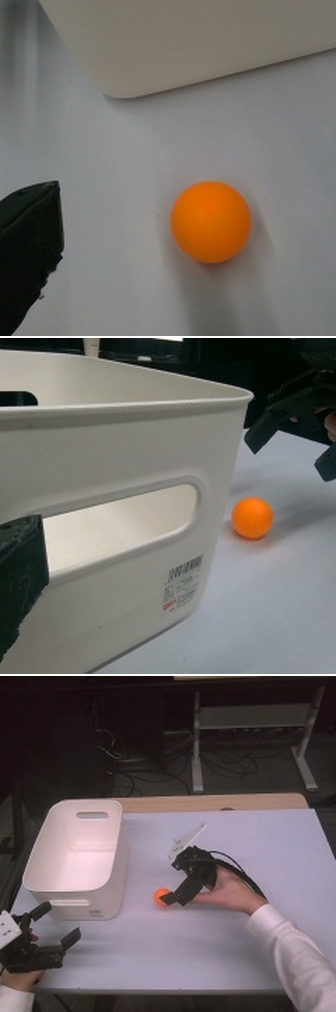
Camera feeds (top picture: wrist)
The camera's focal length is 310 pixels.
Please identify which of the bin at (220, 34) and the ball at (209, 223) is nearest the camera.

ball

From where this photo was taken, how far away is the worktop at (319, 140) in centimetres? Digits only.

18.7

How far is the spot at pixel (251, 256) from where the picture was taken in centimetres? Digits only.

16.1

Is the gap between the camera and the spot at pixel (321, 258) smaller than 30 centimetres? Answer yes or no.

yes

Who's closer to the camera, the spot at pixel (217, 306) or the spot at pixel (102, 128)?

spot at pixel (217, 306)

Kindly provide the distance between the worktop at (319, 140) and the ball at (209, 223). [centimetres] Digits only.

10.2

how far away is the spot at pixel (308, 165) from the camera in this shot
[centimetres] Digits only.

18.1

